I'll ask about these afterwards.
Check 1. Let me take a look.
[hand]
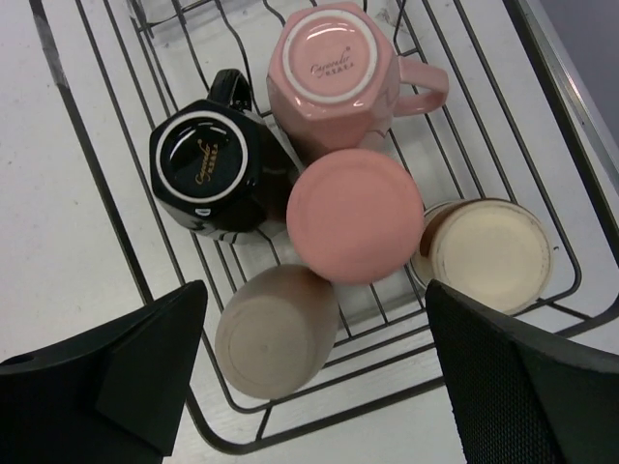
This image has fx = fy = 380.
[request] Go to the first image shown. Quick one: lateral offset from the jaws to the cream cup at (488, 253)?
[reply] right: 9.4 cm
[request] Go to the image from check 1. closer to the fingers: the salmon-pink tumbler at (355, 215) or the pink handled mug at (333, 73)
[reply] the salmon-pink tumbler
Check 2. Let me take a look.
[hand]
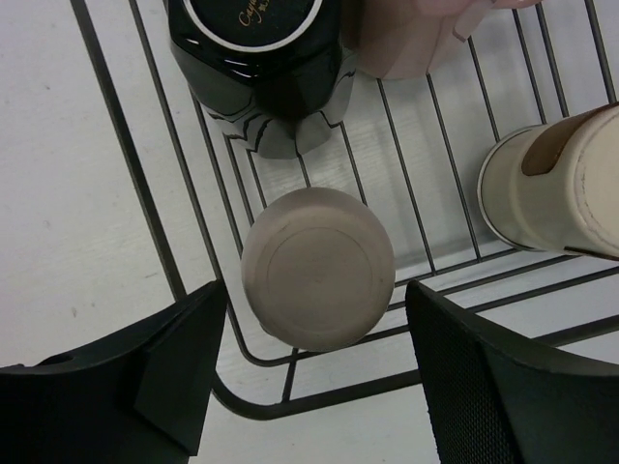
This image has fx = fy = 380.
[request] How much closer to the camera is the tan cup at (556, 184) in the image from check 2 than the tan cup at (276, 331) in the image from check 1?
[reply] 3.1 cm
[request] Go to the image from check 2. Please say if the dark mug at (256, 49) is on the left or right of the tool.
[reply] left
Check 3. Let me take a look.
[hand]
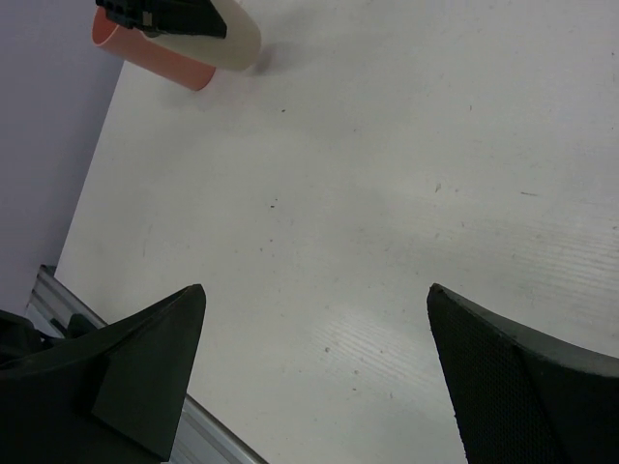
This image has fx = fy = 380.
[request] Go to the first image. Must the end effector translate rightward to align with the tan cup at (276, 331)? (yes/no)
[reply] no
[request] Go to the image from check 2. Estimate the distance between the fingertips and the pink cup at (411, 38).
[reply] 11.9 cm
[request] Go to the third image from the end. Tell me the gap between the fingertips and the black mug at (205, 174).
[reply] 8.3 cm
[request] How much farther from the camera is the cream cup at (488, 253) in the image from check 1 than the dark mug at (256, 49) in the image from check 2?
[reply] 8.4 cm
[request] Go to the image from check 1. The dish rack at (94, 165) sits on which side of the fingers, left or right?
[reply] left
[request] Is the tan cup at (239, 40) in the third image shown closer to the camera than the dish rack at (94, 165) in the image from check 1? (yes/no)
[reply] no
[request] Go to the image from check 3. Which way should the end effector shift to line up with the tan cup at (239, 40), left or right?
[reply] left
